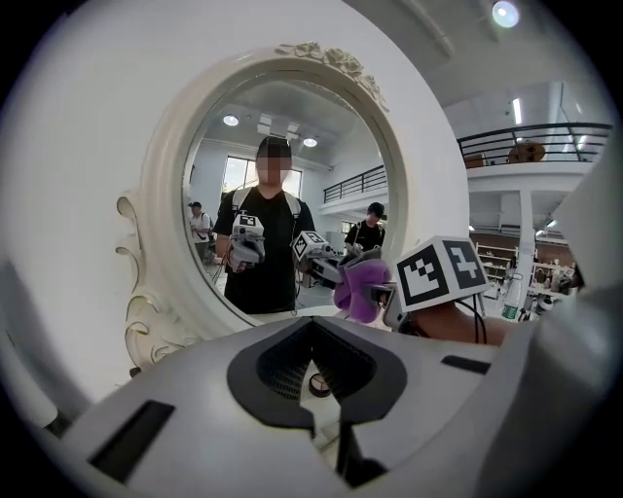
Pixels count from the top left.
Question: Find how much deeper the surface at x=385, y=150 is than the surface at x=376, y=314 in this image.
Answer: 7.7 centimeters

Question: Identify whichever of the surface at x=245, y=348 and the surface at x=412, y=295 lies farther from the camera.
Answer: the surface at x=412, y=295

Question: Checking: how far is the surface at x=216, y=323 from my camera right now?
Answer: 16.9 centimeters

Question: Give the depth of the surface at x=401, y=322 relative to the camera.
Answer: 14.0 centimeters

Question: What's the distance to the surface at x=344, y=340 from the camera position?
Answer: 7.2 centimeters

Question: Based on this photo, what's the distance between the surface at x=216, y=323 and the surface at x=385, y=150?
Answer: 52.3 centimeters

